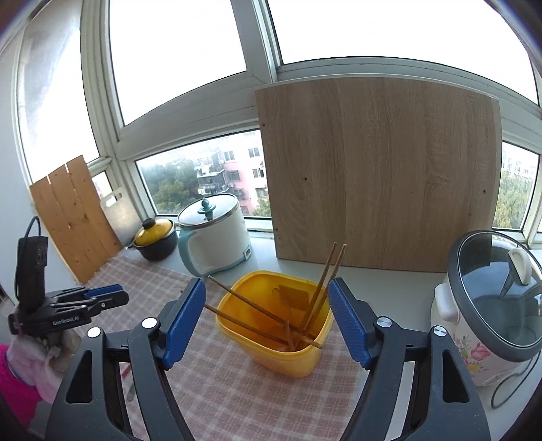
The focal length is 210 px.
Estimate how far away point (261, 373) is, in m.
0.289
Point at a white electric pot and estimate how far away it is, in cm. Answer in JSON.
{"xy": [213, 234], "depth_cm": 47.6}
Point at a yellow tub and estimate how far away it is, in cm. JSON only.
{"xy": [256, 285], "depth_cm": 31.5}
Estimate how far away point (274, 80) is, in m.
0.388
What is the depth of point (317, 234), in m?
0.465
